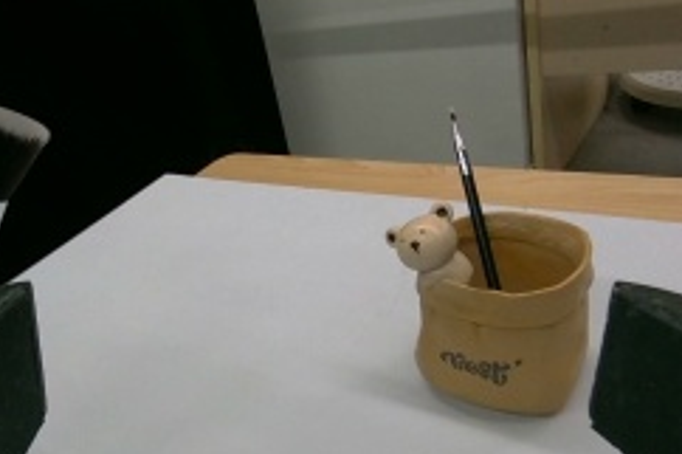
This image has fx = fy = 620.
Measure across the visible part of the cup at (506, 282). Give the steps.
Real size ≈ 9.8 cm
Edge pixels: (496, 410), (512, 214)
Apparent size = √((512 - 496)² + (410 - 214)²) = 197 px
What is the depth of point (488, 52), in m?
1.441
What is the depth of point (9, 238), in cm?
139.5
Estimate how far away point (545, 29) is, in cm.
137.6
